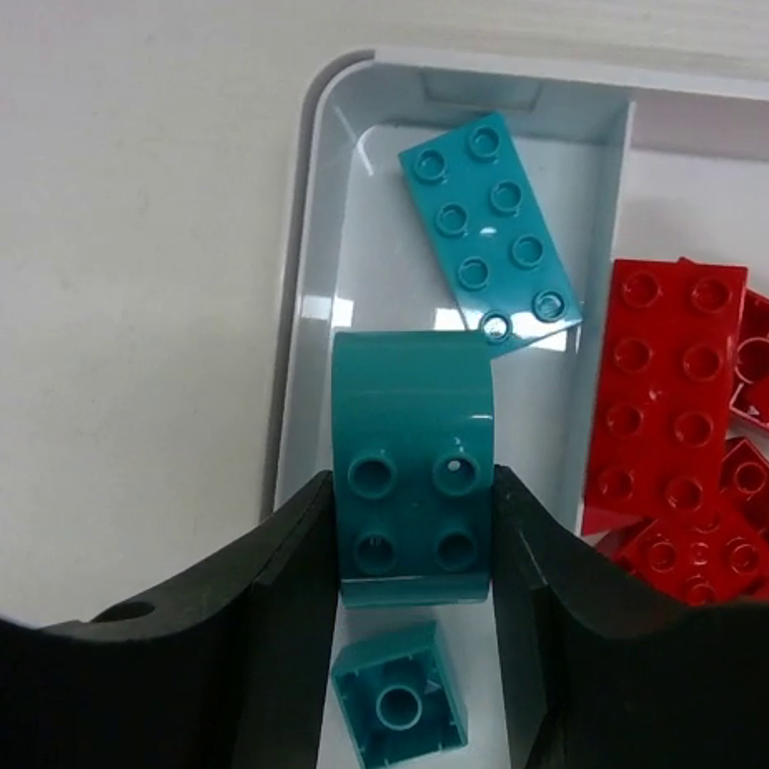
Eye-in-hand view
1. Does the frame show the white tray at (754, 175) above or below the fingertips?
above
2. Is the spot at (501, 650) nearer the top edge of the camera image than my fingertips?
no
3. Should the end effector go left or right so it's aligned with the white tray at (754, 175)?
right
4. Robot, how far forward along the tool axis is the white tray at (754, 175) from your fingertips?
97 mm
